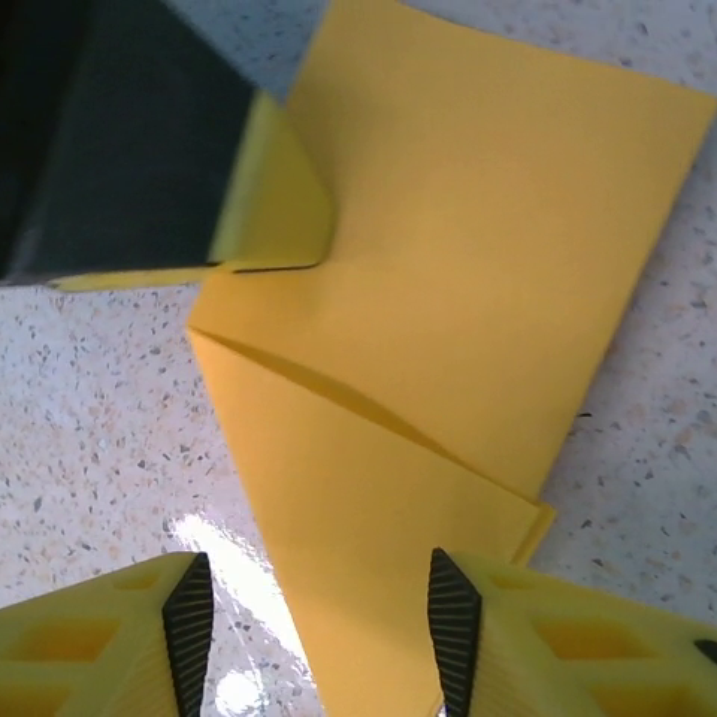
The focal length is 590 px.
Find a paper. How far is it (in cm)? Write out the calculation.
Position in the image: (505, 175)
Edge pixels: (287, 597), (525, 46)
Apparent span = sqrt((525 - 287)^2 + (597 - 46)^2) = 600 px
Actual span: about 14.5 cm
Distance = focal length * actual span / apparent span = 590 * 14.5 / 600 = 14.3 cm
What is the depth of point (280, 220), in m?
0.12
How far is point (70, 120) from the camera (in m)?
0.10
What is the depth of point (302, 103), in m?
0.15
